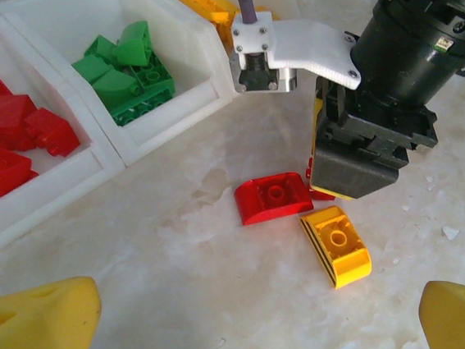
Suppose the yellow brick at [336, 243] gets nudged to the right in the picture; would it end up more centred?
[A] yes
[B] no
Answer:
[B]
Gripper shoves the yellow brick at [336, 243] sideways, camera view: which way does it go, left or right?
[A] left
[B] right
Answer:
[B]
